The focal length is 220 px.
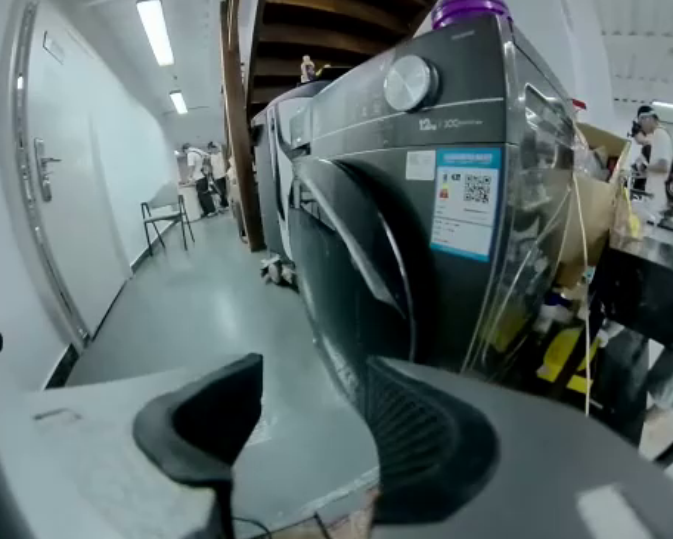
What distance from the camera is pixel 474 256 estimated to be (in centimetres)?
21.2

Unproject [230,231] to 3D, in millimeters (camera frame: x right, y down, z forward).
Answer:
(-1415, -507, 2756)

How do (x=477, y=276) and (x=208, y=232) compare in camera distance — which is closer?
(x=477, y=276)

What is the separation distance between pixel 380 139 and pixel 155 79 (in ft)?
13.53

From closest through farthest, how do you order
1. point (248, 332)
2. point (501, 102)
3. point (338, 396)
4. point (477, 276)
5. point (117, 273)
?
point (501, 102), point (477, 276), point (338, 396), point (248, 332), point (117, 273)

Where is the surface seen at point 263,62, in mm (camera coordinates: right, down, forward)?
(-506, -1519, 1194)

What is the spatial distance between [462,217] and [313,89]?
2.824ft

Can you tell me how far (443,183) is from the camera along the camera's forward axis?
215 millimetres

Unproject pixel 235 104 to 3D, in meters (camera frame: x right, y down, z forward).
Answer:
(-0.806, -1.352, 1.426)

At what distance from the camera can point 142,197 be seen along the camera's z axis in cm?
203.0

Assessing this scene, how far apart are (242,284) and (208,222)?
2.69 m

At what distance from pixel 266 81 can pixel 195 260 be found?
172.2 cm

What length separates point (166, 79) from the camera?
6.801 ft

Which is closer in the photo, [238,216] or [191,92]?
[238,216]

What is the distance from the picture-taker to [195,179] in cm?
365.7

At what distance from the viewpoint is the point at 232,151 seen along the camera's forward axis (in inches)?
62.22

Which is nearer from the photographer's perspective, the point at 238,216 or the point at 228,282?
the point at 228,282

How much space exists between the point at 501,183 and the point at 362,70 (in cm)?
24.7

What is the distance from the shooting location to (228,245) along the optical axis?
7.248 feet

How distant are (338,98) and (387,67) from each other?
0.12 m

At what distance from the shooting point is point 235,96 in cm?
140.2

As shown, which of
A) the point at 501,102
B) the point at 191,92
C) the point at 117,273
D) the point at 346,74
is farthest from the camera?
the point at 191,92

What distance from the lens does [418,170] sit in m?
0.23
